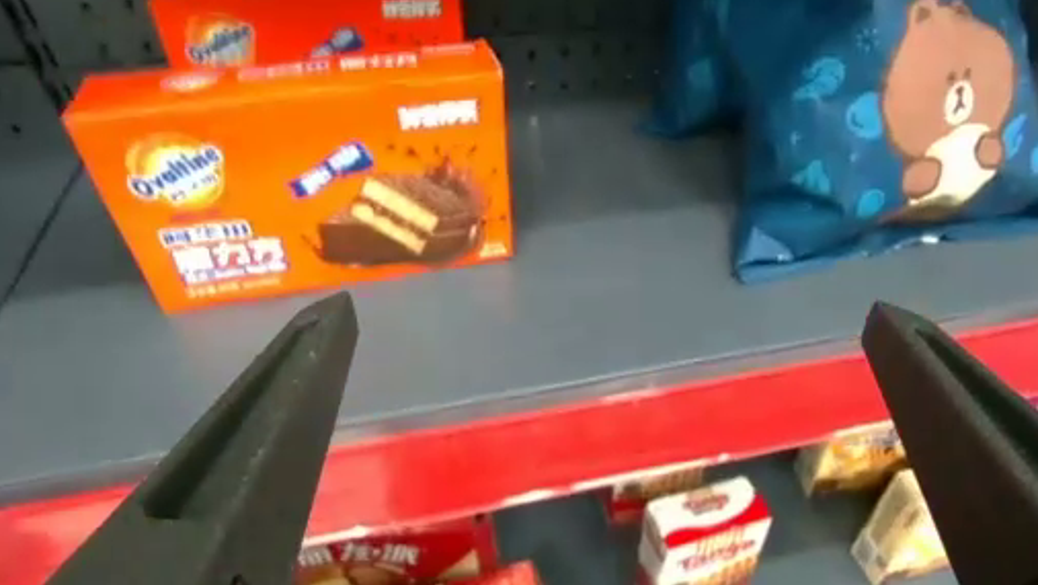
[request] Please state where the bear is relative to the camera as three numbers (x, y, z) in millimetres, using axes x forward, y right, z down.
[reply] 324, 185, -126
